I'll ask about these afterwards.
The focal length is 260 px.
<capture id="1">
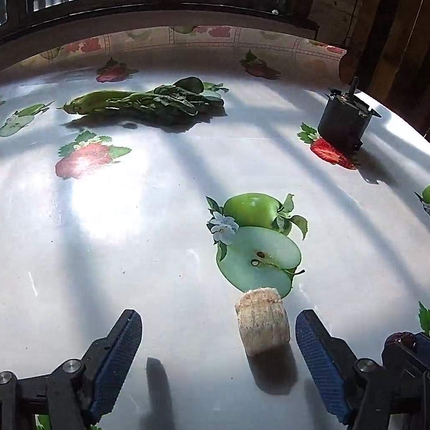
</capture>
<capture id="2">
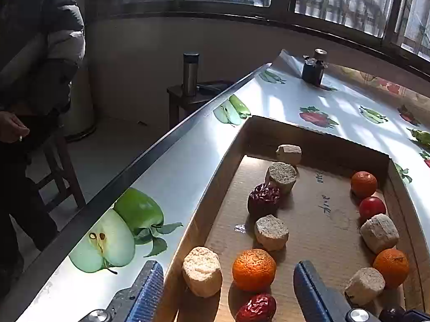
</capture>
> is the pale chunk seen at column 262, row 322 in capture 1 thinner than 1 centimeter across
no
